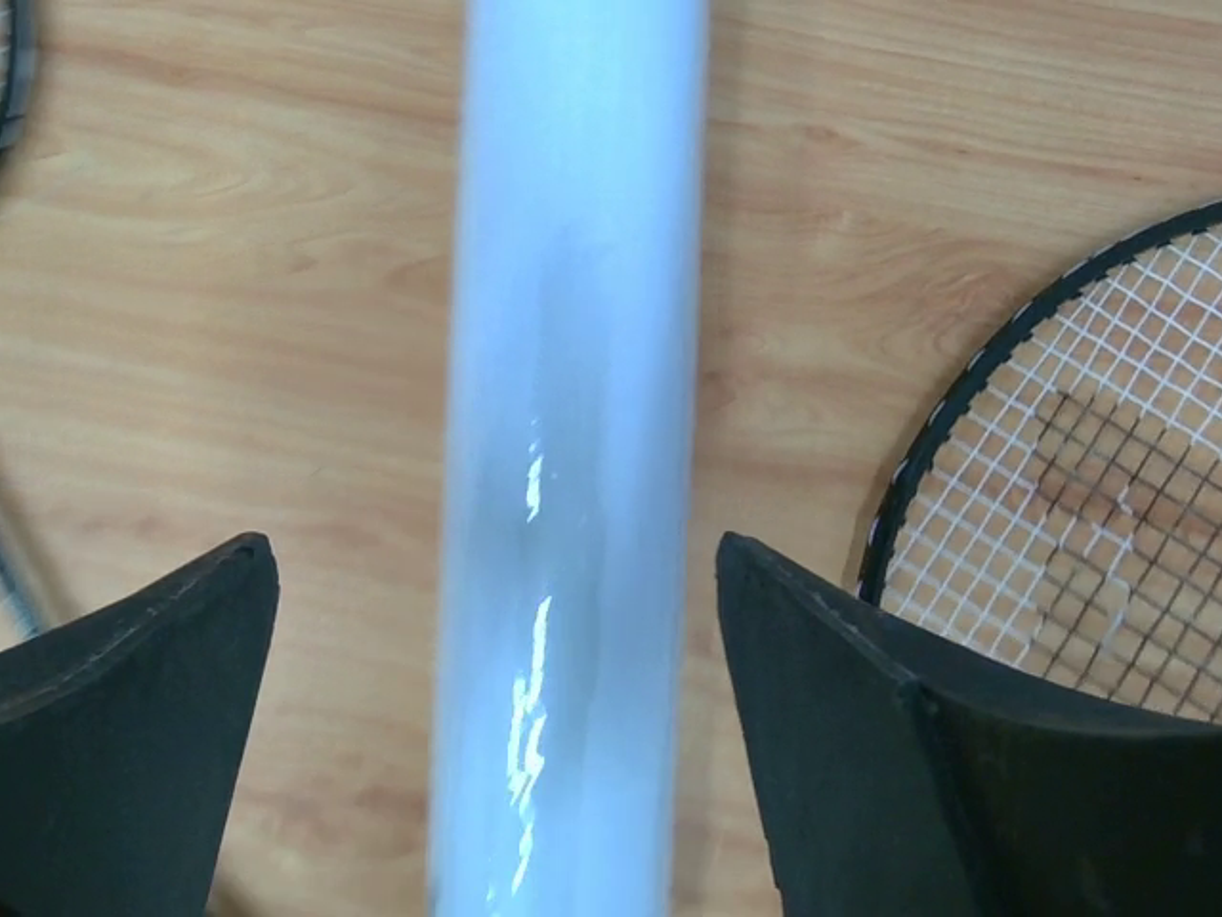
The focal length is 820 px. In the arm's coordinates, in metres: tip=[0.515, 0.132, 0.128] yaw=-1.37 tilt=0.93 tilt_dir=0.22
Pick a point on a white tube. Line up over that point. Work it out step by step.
White tube: at (585, 67)
Spot straight below the gripper: (476, 541)
Error right in the picture ~ 0.025 m
Error up in the picture ~ 0.106 m
Picture right, in the arm's axes = (cos(yaw), sin(yaw)) = (cos(-1.37), sin(-1.37)) = (0.199, -0.980)
Picture up, in the arm's axes = (-sin(yaw), cos(yaw)) = (0.980, 0.199)
Move = error right * picture right + error up * picture up = 0.025 * (0.199, -0.980) + 0.106 * (0.980, 0.199) = (0.109, -0.003) m
New position = tip + move = (0.515, 0.132) + (0.109, -0.003) = (0.624, 0.129) m
Length of the move = sqrt(0.109**2 + (-0.003)**2) = 0.109 m
Lined up before moving (within 0.02 m)? 0.109 >= 0.02, so no
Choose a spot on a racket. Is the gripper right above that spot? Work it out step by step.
Racket: at (1091, 535)
Spot straight below the gripper: (476, 541)
Error right in the picture ~ 0.177 m
Error up in the picture ~ -0.002 m
Picture right, in the arm's axes = (cos(yaw), sin(yaw)) = (cos(-1.37), sin(-1.37)) = (0.199, -0.980)
Picture up, in the arm's axes = (-sin(yaw), cos(yaw)) = (0.980, 0.199)
Move = error right * picture right + error up * picture up = 0.177 * (0.199, -0.980) + (-0.002) * (0.980, 0.199) = (0.033, -0.174) m
New position = tip + move = (0.515, 0.132) + (0.033, -0.174) = (0.548, -0.042) m
Length of the move = sqrt(0.033**2 + (-0.174)**2) = 0.177 m
Lined up (within 0.02 m)? 0.177 >= 0.02, so no
